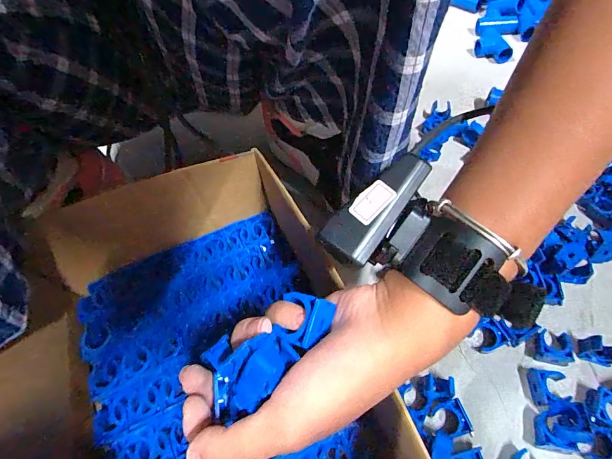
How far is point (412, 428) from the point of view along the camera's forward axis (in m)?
0.187

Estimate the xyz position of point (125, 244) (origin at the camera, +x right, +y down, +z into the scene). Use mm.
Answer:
(-166, 14, 350)

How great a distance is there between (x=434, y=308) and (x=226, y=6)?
0.574 feet

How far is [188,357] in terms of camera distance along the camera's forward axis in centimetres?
30.8

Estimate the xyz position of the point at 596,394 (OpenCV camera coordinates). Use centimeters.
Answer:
(23.6, 13.4, 27.6)

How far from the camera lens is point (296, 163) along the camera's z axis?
390 mm

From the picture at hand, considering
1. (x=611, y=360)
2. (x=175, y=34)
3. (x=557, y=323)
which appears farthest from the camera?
(x=557, y=323)

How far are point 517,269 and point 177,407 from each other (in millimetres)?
264

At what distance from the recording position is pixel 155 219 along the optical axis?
0.344 metres

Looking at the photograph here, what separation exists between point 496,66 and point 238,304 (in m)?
0.530

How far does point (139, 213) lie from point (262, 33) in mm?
209

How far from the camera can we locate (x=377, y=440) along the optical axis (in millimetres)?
268

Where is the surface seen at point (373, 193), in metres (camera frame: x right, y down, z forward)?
(0.037, -0.020, 0.191)

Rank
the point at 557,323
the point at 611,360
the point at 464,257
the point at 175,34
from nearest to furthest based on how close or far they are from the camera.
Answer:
the point at 464,257
the point at 175,34
the point at 611,360
the point at 557,323

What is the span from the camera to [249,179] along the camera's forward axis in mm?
335

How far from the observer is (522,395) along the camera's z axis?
0.295 m

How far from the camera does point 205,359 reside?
20.2cm

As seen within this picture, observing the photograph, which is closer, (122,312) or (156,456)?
(156,456)

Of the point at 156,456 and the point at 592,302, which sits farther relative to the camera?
the point at 592,302

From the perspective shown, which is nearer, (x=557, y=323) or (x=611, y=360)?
(x=611, y=360)

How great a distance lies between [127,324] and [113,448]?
3.72 inches

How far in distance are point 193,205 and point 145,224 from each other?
1.81 inches

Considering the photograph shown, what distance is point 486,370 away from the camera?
30.9 centimetres
